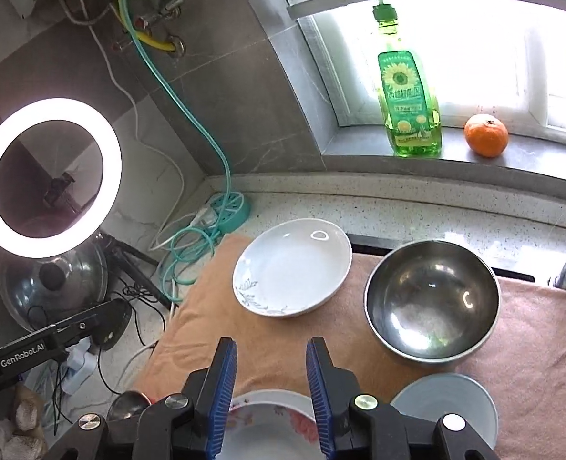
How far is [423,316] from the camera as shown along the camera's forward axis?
28.5 centimetres

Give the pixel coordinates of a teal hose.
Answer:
(193,115)

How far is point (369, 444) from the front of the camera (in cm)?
5.7

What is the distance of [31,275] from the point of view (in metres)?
0.516

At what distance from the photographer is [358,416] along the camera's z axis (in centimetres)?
6.8

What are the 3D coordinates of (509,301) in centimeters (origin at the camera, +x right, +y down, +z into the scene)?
(27.9, 7.6, 27.4)

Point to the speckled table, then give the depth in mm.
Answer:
(412, 220), 465 mm

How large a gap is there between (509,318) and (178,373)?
1.531 ft

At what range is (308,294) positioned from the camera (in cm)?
39.9

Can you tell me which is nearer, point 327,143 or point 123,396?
point 123,396

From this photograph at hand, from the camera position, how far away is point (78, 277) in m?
0.611

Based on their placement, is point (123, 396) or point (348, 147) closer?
point (123, 396)

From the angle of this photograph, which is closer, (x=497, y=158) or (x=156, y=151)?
(x=497, y=158)

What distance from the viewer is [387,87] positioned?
366mm

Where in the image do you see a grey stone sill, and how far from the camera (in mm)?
[508,168], 350 mm

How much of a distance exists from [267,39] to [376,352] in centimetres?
46.5

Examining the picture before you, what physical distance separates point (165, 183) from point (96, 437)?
0.687m

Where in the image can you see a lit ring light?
(47, 177)

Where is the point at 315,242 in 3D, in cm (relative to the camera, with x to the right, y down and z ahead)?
(5.1, 2.0, 45.4)

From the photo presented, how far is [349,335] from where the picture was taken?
1.098ft

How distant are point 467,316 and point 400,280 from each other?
8.6 cm
